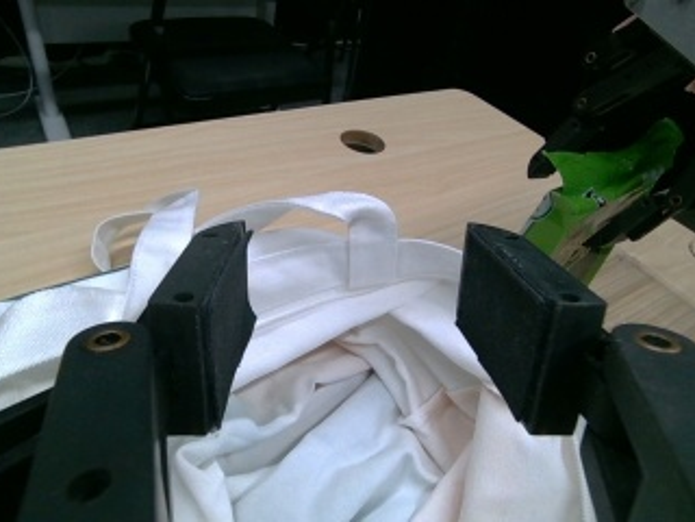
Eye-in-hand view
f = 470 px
Depth comparison of the point at (498, 322) and the point at (413, 486): the farther is the point at (413, 486).
Depth comparison of the point at (259, 25) and the point at (239, 473): the farther is the point at (259, 25).
Depth comparison of the point at (515, 203) and the point at (272, 483): the farther is the point at (515, 203).
